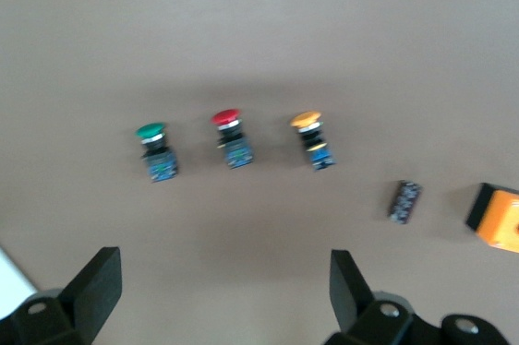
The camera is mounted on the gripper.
The estimated depth of the green button from the camera is 49.7 centimeters.
The along-axis distance from the fingertips to the small black block works out to 36.2 centimeters.
Measured sideways from the fingers, the position of the small black block is 24.3 centimeters to the right.
The arm's lateral step to align the jaws with the green button is 12.3 centimeters to the left.
